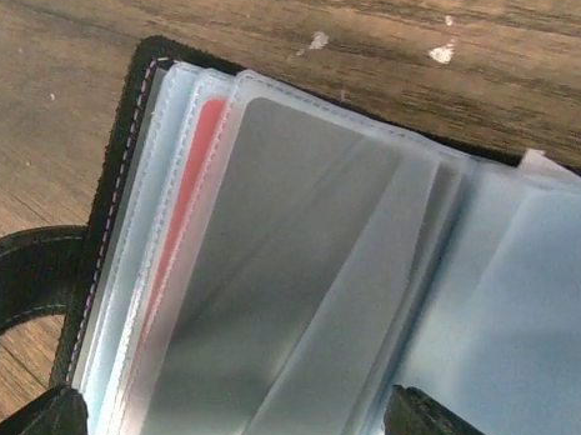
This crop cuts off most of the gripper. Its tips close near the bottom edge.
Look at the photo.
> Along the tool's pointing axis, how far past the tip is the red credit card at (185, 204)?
Approximately 0.016 m
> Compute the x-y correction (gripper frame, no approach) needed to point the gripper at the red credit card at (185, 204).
Left by 0.010 m, up by 0.038 m
